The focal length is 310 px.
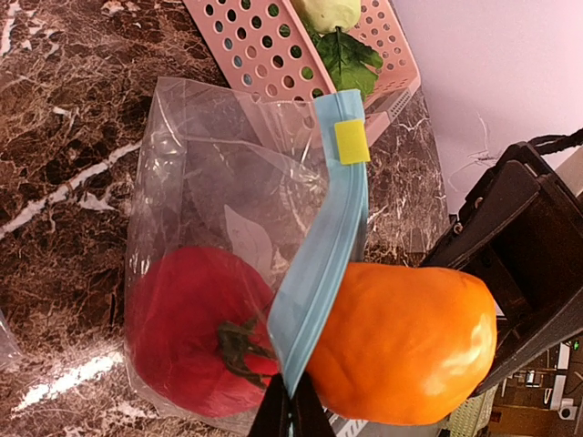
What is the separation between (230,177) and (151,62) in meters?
0.097

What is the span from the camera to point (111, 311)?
14.9 centimetres

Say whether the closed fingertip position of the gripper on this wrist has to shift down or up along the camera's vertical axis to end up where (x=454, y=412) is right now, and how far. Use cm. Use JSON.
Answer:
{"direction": "down", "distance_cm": 43.7}

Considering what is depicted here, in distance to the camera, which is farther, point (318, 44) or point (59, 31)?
point (318, 44)

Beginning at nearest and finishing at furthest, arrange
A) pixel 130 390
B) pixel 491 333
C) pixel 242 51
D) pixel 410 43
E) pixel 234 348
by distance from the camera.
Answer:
pixel 491 333
pixel 234 348
pixel 130 390
pixel 242 51
pixel 410 43

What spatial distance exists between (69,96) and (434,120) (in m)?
0.704

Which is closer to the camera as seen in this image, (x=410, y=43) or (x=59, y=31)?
(x=59, y=31)

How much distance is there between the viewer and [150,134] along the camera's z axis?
0.174 meters

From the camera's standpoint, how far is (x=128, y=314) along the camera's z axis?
0.152 meters

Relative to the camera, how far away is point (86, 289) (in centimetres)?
14.0

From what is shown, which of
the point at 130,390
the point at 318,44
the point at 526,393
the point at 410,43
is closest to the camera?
the point at 130,390

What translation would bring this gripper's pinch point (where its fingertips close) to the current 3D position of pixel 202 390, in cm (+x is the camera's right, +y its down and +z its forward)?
(-3.6, 1.6, 2.0)

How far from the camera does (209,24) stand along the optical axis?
18.7 cm

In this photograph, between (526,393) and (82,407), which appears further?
(526,393)

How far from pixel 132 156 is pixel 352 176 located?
5.07 inches

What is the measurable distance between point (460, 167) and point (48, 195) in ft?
2.449

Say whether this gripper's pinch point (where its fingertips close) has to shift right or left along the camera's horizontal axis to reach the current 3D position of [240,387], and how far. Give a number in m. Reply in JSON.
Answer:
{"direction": "left", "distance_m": 0.020}

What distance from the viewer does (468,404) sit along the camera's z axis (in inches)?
22.28

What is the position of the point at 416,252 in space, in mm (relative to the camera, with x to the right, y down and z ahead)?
(207, 52, 456)

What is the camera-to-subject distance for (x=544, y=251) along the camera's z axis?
11.3 centimetres

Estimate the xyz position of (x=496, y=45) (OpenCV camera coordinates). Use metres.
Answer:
(0.457, -0.373, 0.491)

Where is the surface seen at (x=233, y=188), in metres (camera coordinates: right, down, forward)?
(-0.035, -0.022, 0.219)

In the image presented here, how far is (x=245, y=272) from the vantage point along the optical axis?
13.7cm

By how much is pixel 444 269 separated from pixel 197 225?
0.497ft

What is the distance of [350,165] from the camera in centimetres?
10.3

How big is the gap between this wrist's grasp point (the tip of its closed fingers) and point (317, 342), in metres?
0.021

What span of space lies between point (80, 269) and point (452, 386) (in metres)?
0.170
